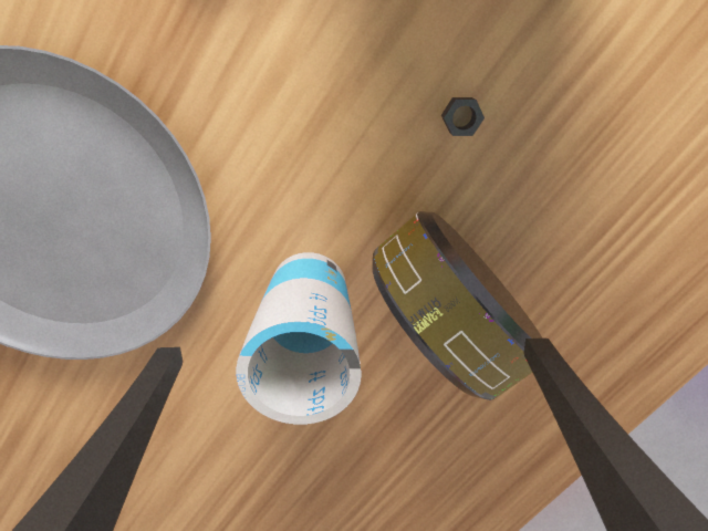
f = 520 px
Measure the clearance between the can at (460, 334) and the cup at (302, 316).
Approx. 18 millimetres

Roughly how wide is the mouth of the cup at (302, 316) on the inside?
Approx. 40 millimetres

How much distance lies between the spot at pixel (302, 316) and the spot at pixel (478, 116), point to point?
Approx. 121 millimetres

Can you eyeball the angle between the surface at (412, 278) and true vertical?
Approx. 36 deg

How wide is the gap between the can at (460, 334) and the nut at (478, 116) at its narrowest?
Approx. 36 millimetres

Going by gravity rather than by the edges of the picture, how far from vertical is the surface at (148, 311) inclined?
Approx. 62 deg

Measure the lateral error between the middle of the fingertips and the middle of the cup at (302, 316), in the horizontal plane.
Approx. 38 millimetres

